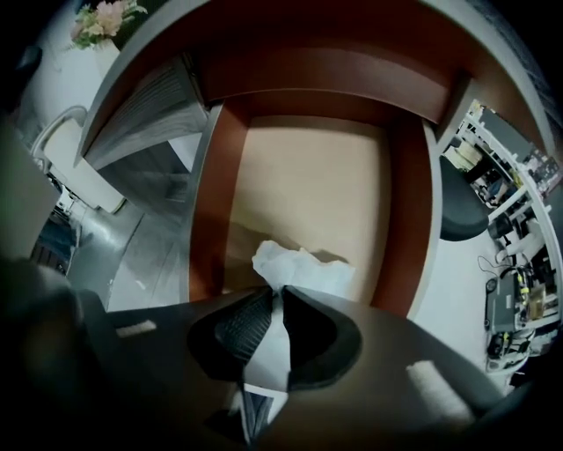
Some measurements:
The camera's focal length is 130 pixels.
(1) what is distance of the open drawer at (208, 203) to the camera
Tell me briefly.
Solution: Estimated at 4.1 in.
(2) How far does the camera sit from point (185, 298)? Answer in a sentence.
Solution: It's 3.7 in away.
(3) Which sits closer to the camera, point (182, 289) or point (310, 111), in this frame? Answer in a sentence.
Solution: Pretty sure it's point (182, 289).
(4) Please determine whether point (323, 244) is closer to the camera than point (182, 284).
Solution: no
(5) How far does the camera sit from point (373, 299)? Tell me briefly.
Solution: Estimated at 4.6 in.
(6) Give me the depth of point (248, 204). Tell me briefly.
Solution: Maybe 5.5 in.
